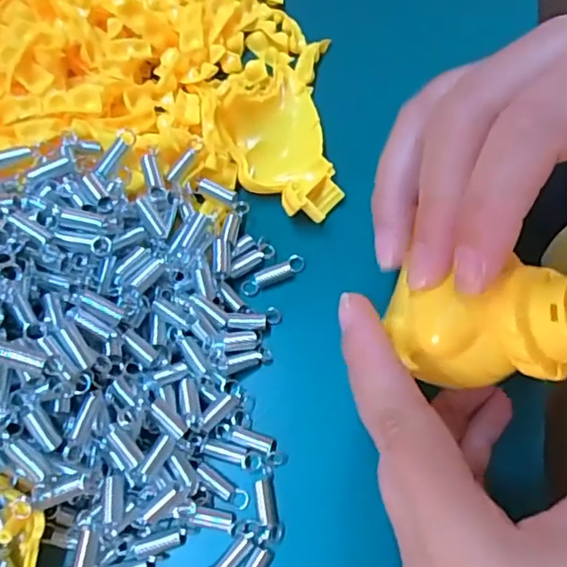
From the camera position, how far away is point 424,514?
160mm

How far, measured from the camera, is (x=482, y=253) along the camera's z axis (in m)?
0.152

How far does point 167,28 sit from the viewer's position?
0.272 meters

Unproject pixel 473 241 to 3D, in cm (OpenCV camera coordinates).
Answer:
(5.0, -1.1, 15.3)

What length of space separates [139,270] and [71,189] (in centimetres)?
4.3

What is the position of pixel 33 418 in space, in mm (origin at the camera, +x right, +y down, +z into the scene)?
(-80, 44, 190)

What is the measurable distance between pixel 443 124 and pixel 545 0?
68.4 cm

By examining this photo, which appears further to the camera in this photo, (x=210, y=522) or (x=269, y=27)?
(x=269, y=27)

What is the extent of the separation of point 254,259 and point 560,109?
0.136 m

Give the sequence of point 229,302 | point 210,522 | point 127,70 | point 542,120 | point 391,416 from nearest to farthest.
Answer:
1. point 542,120
2. point 391,416
3. point 210,522
4. point 229,302
5. point 127,70

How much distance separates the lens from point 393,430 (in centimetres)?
16.6

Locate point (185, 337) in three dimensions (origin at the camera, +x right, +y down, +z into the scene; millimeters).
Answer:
(-38, 21, 226)

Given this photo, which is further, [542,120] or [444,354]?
[444,354]

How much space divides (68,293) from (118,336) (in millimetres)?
23

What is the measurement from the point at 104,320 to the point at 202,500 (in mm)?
75

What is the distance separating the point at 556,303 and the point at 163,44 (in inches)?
8.24

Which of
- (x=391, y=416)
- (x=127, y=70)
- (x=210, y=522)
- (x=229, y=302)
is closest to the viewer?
(x=391, y=416)

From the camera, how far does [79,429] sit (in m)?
0.197

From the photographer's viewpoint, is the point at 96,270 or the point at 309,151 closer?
the point at 96,270

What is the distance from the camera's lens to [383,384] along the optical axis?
0.564 feet

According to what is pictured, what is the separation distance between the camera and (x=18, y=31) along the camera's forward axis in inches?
9.62

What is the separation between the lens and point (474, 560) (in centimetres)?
14.8

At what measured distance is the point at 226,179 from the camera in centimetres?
25.7
